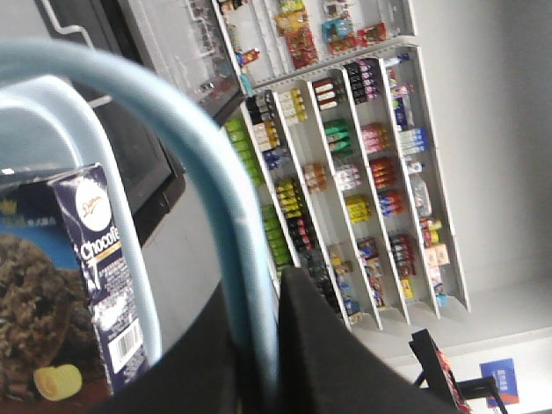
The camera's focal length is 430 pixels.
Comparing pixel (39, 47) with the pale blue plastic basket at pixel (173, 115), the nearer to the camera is the pale blue plastic basket at pixel (173, 115).
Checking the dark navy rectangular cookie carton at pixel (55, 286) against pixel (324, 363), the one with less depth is pixel (324, 363).
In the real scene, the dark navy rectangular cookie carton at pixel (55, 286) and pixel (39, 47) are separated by 5.4 inches, point to point.
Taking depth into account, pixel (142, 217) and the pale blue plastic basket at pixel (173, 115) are 23.3 inches apart.
